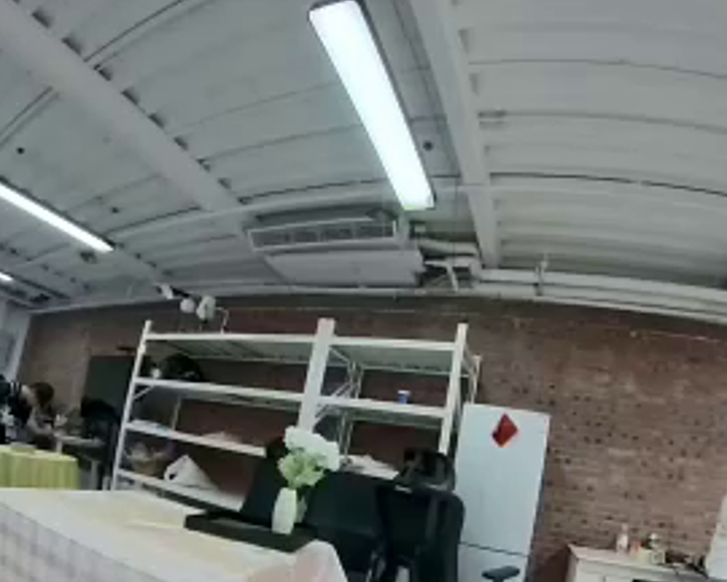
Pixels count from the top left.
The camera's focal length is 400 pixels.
[request] Report the depth value at the spot at (87, 136).
[reply] The spot at (87, 136) lies at roughly 2.85 m from the camera.
[request] Could you estimate how far the spot at (52, 470) is from the camera?
[reply] The z-distance from the camera to the spot at (52, 470) is 2.03 m.
[request] What is the direct line distance between the spot at (335, 195) and the spot at (87, 136)?
[reply] Between the spot at (335, 195) and the spot at (87, 136), the distance is 1.87 m.
[request] What is the depth value of the spot at (701, 472)?
[reply] The spot at (701, 472) is at a depth of 2.06 m.
[request] camera to the spot at (286, 181) distance pls
[reply] The spot at (286, 181) is at a depth of 3.13 m.
[request] Please tell me the depth of the spot at (119, 130) as seen from the camera.
[reply] The camera sees the spot at (119, 130) at a depth of 2.48 m.
